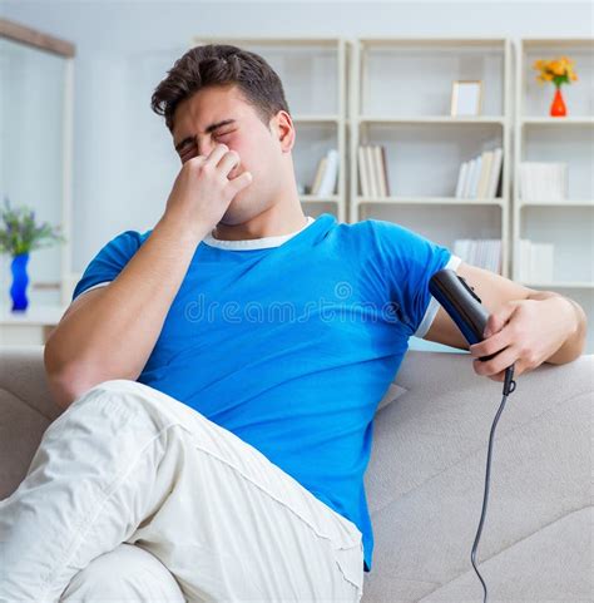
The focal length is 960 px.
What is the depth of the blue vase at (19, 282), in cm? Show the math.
Endpoints: (20, 253), (18, 313)
Actual size ~ 24.4 cm
Size in pixels = sqrt((20 - 18)**2 + (313 - 253)**2) = 60 px
Depth = focal length * actual size / size in pixels = 960 * 24.4 / 60 = 390.4 cm
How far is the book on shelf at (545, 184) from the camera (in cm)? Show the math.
Endpoints: (518, 182), (567, 182)
Actual size ~ 24.9 cm
Size in pixels = 567 - 518 = 49 px
Depth = focal length * actual size / size in pixels = 960 * 24.9 / 49 = 487.8 cm
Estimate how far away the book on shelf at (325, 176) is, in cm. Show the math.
Endpoints: (333, 149), (321, 198)
Actual size ~ 26.1 cm
Size in pixels = sqrt((333 - 321)**2 + (198 - 149)**2) = 50 px
Depth = focal length * actual size / size in pixels = 960 * 26.1 / 50 = 501.1 cm
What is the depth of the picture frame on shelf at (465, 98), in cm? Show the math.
Endpoints: (465, 80), (465, 116)
Actual size ~ 18.5 cm
Size in pixels = 116 - 80 = 36 px
Depth = focal length * actual size / size in pixels = 960 * 18.5 / 36 = 493.3 cm
